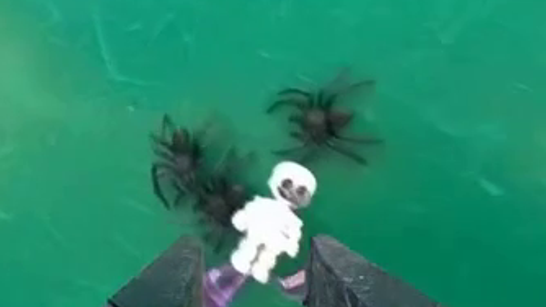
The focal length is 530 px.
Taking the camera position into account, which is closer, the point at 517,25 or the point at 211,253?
the point at 517,25

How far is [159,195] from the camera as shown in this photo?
0.18 meters

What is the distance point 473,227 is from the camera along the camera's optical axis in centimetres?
15.0

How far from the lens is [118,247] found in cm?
18.1

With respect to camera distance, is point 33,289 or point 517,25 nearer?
point 517,25

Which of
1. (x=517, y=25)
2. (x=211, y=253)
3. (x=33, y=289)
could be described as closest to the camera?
(x=517, y=25)

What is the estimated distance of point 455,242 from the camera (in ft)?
0.49

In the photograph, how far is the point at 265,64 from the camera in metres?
0.17

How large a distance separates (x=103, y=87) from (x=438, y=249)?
122mm

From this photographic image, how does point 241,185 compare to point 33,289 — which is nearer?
point 241,185

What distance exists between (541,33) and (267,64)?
7.5 centimetres

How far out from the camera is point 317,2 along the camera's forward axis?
0.17m

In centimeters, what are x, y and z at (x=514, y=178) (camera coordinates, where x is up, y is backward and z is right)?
(-0.7, -14.8, 6.3)

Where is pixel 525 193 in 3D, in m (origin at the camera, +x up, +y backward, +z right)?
(-0.011, -0.147, 0.065)

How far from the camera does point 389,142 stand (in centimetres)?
15.7

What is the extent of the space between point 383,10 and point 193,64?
0.202 feet

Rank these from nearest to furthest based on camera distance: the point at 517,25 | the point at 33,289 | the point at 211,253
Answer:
the point at 517,25, the point at 211,253, the point at 33,289

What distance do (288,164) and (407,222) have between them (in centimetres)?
3.8

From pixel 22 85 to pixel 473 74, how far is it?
15.8 centimetres

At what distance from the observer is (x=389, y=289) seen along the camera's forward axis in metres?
0.08

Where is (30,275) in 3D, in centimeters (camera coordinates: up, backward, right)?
(-4.6, -19.1, -9.2)

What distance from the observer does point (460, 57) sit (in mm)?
153

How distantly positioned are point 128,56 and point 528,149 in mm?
127
